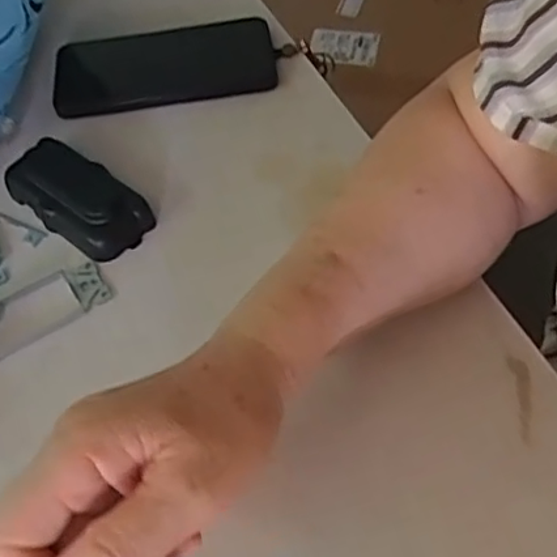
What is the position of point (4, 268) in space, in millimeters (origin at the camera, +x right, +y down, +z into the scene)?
(-175, -6, 461)

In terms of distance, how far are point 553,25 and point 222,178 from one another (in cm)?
24.1

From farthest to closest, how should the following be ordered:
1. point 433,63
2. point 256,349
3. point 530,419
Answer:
point 433,63 > point 530,419 > point 256,349

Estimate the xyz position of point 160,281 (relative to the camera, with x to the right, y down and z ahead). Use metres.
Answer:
(-0.075, 0.002, 0.457)

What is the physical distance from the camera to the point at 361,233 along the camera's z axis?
1.198ft

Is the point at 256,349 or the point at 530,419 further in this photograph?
the point at 530,419

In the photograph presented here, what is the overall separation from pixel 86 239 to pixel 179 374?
7.41 inches

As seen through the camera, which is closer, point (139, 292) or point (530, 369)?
point (530, 369)

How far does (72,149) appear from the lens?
50.2cm

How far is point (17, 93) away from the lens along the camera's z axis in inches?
20.94

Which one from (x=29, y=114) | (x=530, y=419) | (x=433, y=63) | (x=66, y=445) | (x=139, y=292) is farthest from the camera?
(x=433, y=63)

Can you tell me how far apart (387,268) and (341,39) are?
33.84 inches

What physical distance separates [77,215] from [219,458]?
0.777 feet

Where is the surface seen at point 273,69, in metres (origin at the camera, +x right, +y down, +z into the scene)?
(-0.004, -0.160, 0.555)

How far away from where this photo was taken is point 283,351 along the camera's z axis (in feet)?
1.03

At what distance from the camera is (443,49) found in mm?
1144

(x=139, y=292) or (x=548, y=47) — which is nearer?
(x=548, y=47)

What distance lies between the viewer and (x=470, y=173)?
0.39 m

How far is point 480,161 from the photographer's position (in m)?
0.39

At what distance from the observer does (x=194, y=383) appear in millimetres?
289

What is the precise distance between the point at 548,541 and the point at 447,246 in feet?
0.50

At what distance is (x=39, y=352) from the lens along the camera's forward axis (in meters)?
0.43

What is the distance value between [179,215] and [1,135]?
0.503 feet
